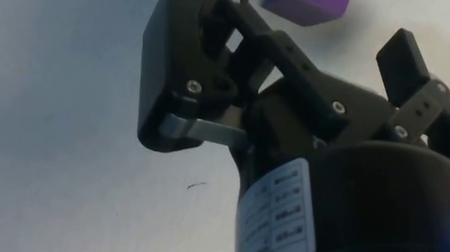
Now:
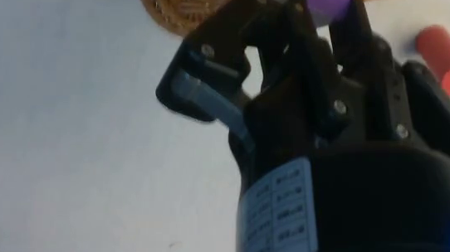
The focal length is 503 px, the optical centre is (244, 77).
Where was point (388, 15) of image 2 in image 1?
out of view
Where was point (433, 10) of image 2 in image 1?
out of view
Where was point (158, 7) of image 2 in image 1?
out of view
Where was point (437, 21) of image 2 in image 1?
out of view
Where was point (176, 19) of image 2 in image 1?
out of view
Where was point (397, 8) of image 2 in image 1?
out of view
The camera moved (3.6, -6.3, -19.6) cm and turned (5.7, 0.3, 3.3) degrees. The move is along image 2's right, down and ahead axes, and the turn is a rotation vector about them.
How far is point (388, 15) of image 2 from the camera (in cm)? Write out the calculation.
Same point in image 1: out of view, so can't triangulate
Depth by eye ≈ 41.4 cm
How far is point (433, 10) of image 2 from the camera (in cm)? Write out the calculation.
Same point in image 1: out of view, so can't triangulate
Depth by eye ≈ 41.5 cm
